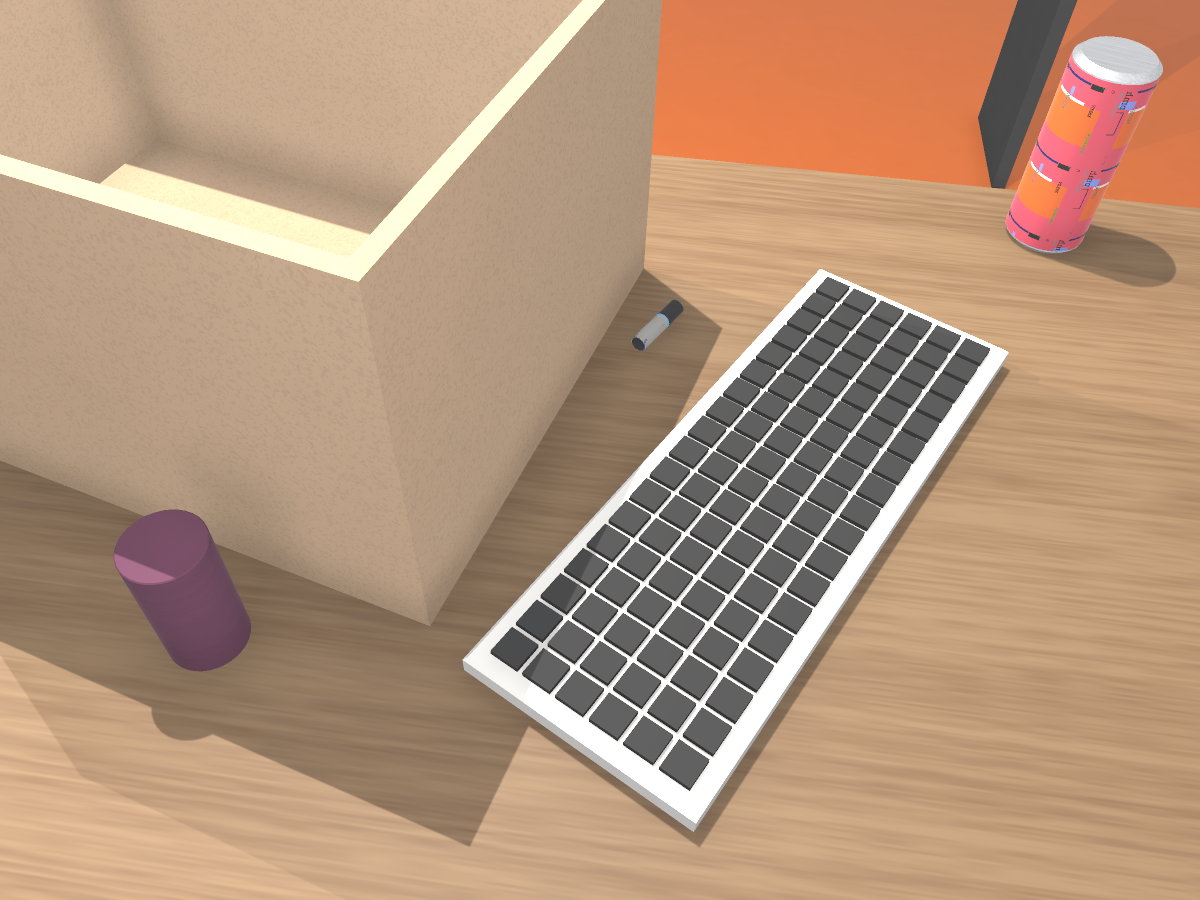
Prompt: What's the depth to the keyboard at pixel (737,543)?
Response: roughly 52cm

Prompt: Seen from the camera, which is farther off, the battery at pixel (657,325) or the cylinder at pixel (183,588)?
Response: the battery

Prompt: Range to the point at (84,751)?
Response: roughly 45cm

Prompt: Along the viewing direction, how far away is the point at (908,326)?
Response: roughly 62cm

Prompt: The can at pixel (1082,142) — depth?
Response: roughly 63cm

